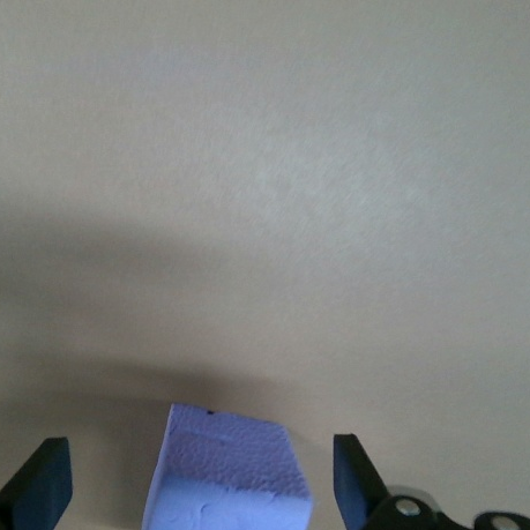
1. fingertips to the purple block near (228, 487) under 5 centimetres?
Yes
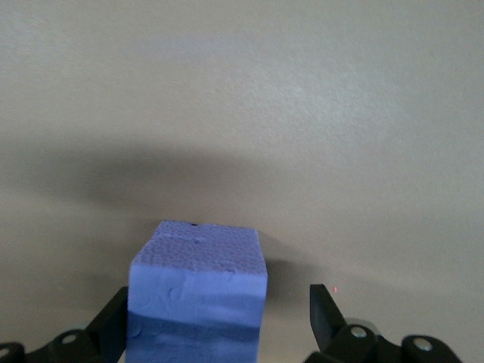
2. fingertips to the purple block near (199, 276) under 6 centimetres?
Yes
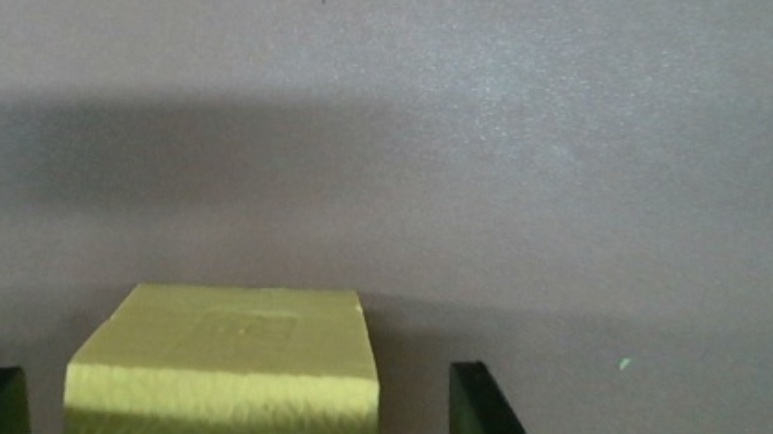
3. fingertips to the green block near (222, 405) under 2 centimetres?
No
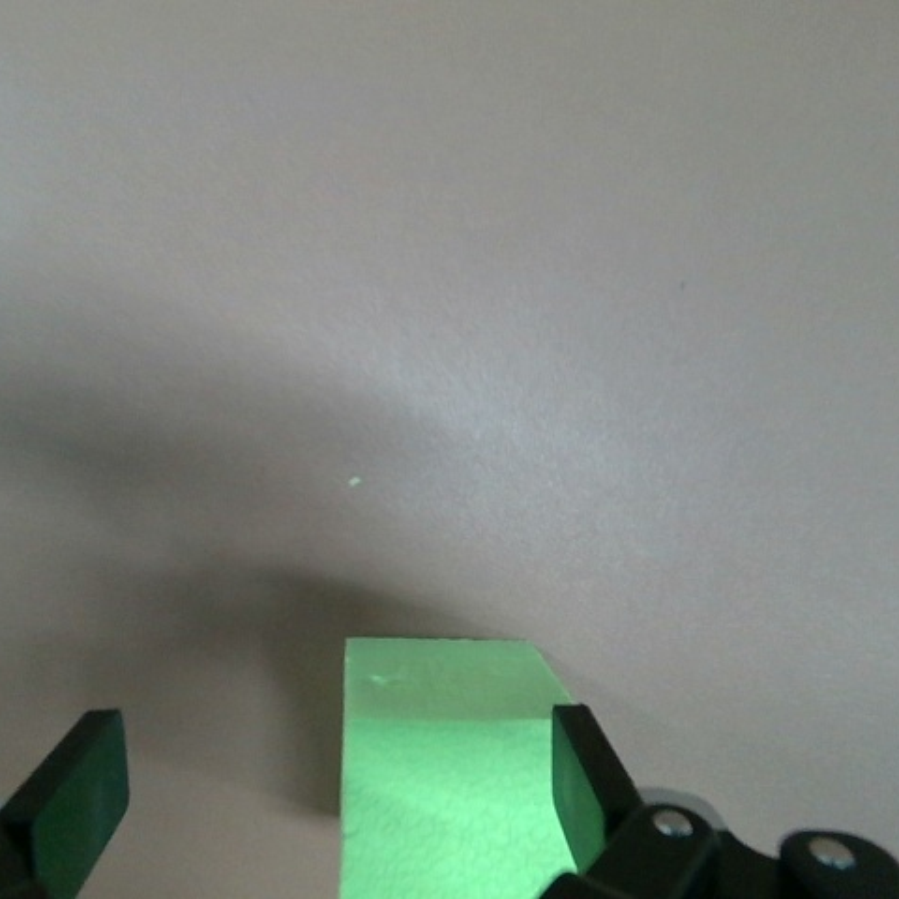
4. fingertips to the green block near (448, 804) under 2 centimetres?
No
